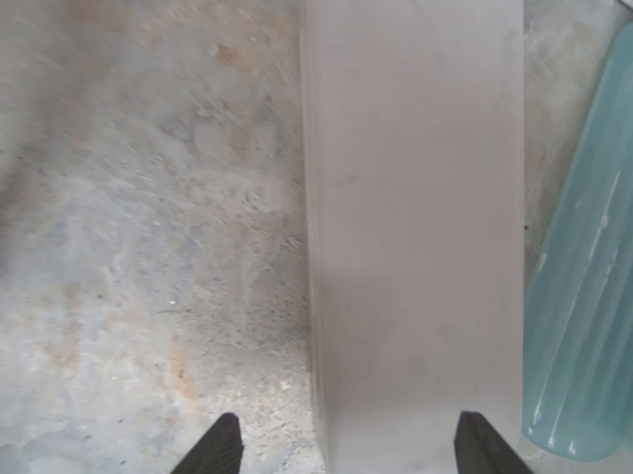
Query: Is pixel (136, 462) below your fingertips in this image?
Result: yes
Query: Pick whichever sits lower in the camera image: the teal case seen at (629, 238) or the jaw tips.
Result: the jaw tips
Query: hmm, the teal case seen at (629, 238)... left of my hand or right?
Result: right
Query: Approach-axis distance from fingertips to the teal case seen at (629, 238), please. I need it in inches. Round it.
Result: 4 in
